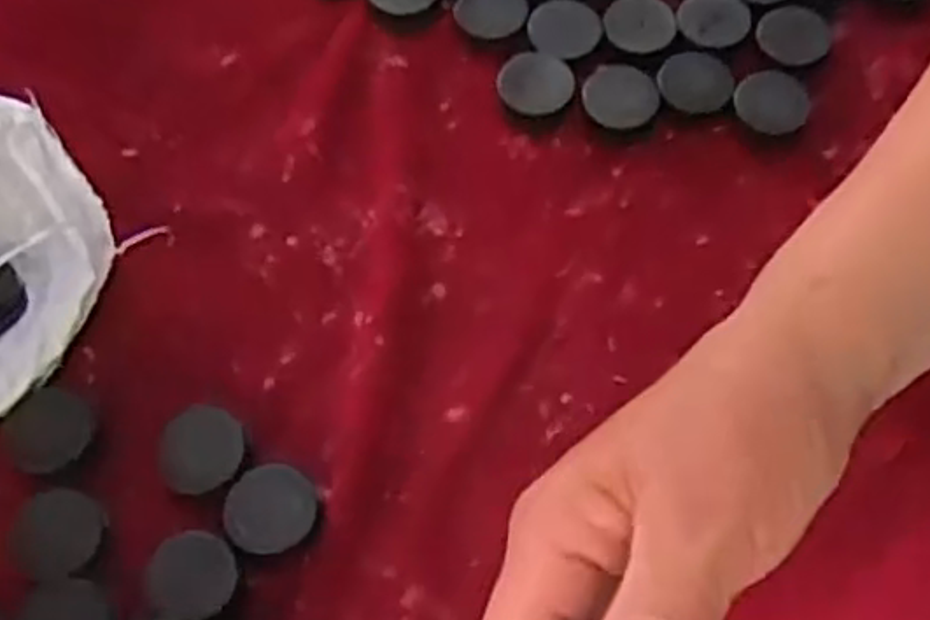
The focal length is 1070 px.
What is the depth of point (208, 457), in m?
0.398
